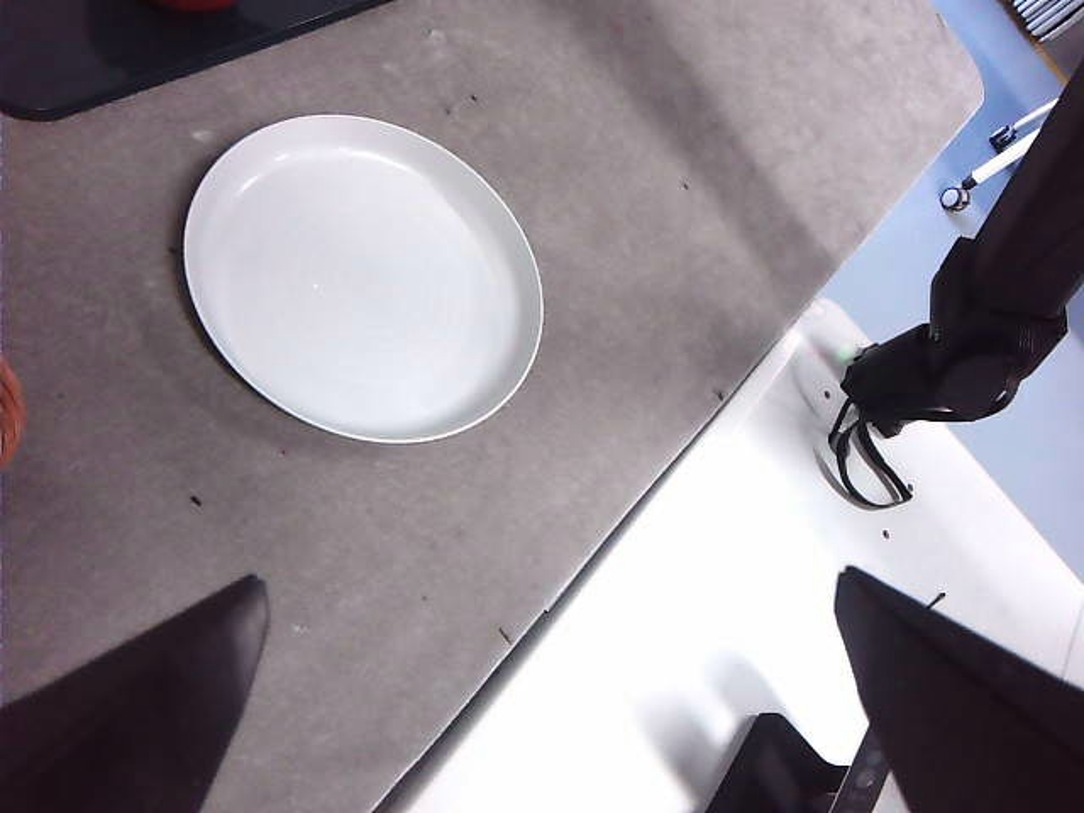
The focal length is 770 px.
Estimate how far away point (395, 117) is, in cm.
46.2
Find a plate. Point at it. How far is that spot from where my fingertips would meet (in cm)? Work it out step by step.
Where the fingertips would meet: pixel (561, 592), depth ≈ 12.3 cm
Plate: pixel (366, 287), depth ≈ 41.3 cm
Ahead = object depth - fingertip depth = 41.3 - 12.3 = 29.0 cm
Right of the fingertips ≈ -10.2 cm
Down from the fingertips ≈ -9.4 cm
Straight-line distance = sqrt(ahead^2 + right^2 + down^2) = sqrt(29.0^2 + (-10.2)^2 + (-9.4)^2) = 32.1 cm
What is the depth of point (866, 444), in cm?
55.0
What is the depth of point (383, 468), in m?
0.388
